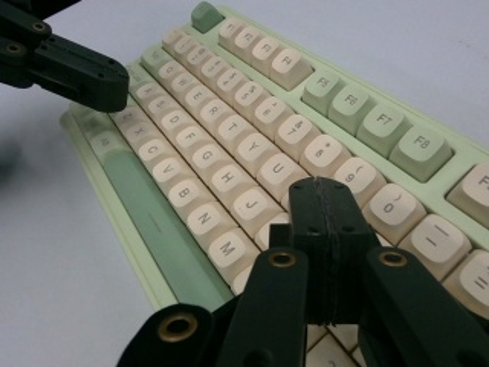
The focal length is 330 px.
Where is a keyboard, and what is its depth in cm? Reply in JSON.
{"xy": [248, 118], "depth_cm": 17.2}
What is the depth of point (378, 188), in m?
0.128
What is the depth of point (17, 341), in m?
0.161
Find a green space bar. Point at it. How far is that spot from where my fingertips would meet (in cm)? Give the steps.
Where the fingertips would meet: pixel (313, 202), depth ≈ 11.2 cm
Green space bar: pixel (196, 282), depth ≈ 12.9 cm
Ahead = object depth − fingertip depth = 12.9 − 11.2 = 1.7 cm
Right of the fingertips ≈ -4.4 cm
Down from the fingertips ≈ 3.2 cm
Distance = √(ahead² + right² + down²) = √(1.7² + (-4.4)² + 3.2²) = 5.7 cm
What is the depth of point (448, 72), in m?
0.199
